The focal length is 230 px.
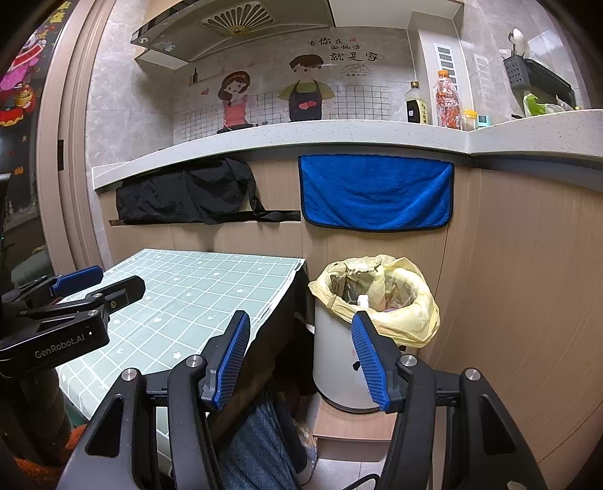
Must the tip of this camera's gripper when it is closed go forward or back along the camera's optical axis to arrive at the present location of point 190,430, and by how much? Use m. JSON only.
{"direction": "back", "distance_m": 0.084}

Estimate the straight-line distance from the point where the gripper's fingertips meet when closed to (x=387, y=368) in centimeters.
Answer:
6.3

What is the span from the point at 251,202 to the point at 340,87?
793mm

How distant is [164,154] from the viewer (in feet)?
1.830

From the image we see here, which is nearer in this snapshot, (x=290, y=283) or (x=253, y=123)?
(x=290, y=283)

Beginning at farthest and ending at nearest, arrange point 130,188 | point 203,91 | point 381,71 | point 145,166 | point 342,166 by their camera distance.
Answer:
point 203,91 > point 381,71 > point 130,188 > point 145,166 > point 342,166

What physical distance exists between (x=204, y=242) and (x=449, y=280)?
70.2 cm

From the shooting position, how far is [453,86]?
1.617 feet

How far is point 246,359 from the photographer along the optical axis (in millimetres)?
298

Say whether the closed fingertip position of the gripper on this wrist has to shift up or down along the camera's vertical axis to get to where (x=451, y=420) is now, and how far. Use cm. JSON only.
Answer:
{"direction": "down", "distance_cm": 2.5}

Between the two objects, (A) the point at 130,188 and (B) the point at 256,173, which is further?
(A) the point at 130,188

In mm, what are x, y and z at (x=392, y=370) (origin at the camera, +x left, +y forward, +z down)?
(-34, 74, 43)

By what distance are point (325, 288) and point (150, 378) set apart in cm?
37.0

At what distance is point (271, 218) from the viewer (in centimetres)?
57.1

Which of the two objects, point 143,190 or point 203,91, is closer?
point 143,190

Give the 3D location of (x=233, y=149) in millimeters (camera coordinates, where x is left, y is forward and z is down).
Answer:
(165, 511, -259)

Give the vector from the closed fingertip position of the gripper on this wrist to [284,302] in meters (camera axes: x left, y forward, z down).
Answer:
(0.033, 0.318, 0.055)

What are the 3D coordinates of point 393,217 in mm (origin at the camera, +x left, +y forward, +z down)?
(-212, 494, -85)

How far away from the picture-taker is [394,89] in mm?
807

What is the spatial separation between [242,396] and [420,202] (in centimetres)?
50.8

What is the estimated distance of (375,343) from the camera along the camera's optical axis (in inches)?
3.46

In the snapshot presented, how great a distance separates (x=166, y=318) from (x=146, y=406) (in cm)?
36.2

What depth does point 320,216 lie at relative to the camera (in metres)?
0.535

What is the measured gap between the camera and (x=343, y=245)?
55.6cm

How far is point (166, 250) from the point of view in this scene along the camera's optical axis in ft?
2.281

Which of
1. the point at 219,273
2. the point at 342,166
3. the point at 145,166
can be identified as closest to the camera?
the point at 342,166

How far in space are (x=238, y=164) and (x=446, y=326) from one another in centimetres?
70.0
